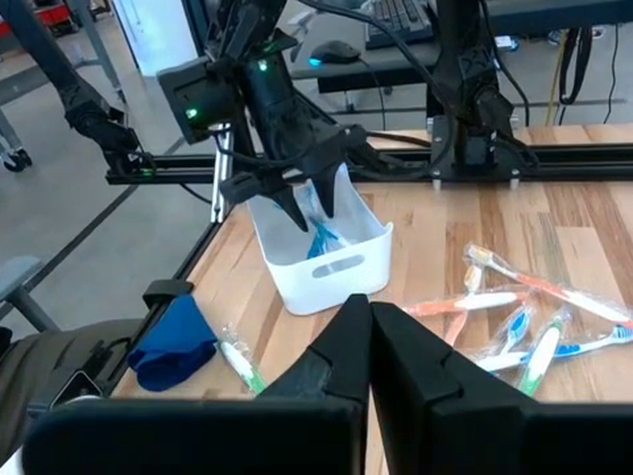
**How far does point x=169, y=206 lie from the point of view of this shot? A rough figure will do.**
238 centimeters

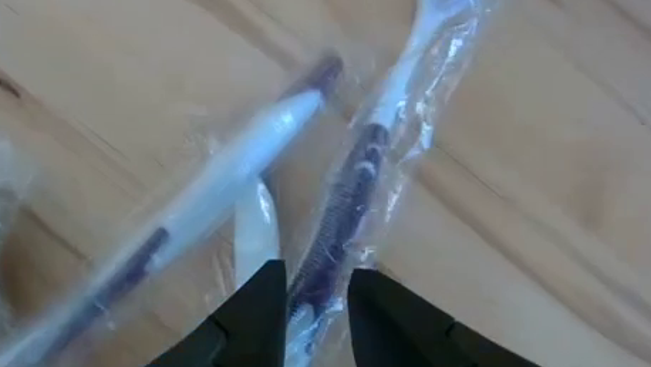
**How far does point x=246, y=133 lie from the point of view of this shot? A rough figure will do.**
13 centimeters

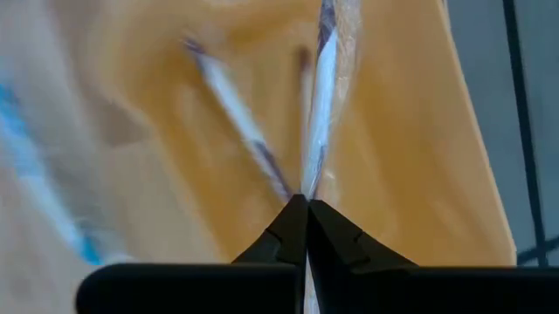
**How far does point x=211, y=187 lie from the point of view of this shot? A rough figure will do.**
18 centimeters

